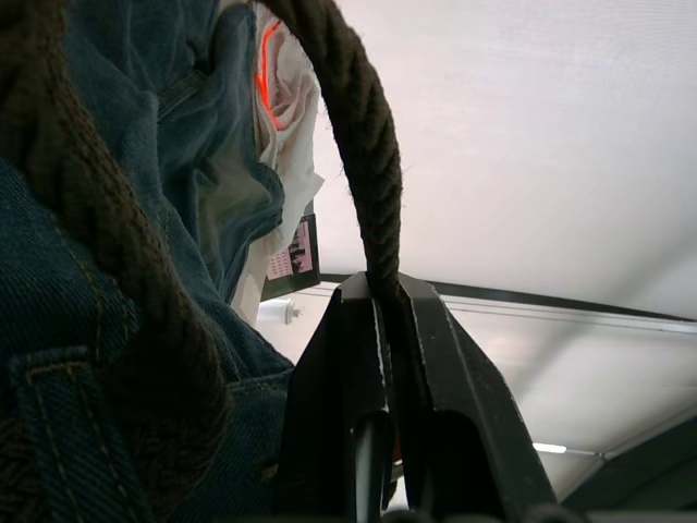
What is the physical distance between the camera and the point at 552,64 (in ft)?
2.59

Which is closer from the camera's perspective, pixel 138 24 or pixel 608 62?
pixel 138 24

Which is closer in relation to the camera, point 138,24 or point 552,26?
point 138,24

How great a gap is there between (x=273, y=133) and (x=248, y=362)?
1.491 feet

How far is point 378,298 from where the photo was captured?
3.31 inches

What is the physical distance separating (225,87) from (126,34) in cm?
12.5

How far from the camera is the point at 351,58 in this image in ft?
0.20

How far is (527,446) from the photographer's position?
0.195 ft

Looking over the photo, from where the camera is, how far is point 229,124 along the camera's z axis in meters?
0.34

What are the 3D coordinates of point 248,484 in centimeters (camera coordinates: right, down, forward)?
(-2.0, 4.5, 8.7)

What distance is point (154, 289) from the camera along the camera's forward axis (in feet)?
0.23

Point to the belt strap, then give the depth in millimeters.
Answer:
(366, 165), 69 millimeters

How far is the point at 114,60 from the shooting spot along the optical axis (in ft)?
0.62

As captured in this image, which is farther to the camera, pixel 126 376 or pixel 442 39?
pixel 442 39

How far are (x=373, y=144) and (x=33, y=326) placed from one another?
71 millimetres

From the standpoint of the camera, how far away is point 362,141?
0.220 feet

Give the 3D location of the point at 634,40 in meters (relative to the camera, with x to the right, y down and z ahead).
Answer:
(0.504, -0.393, 0.746)

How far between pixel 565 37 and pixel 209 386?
89.6 centimetres
